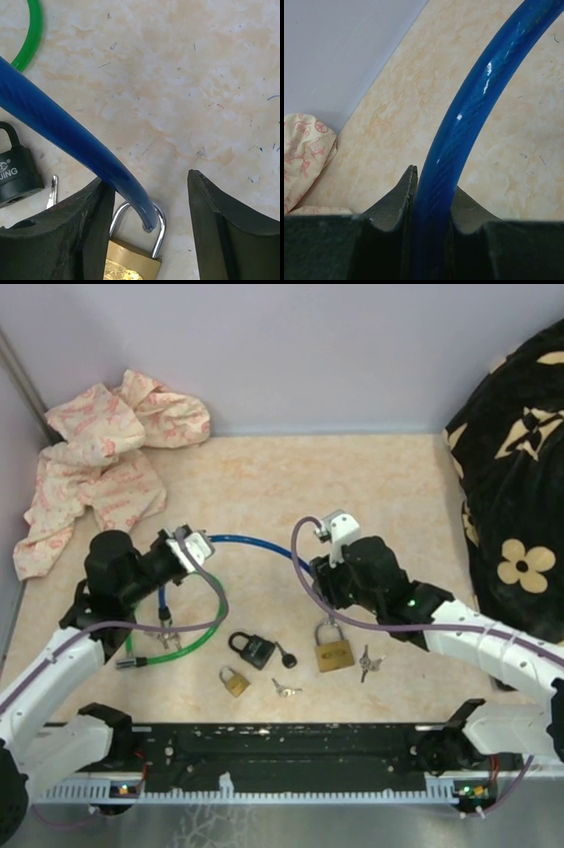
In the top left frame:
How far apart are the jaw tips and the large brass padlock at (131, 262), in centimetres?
13.8 centimetres.
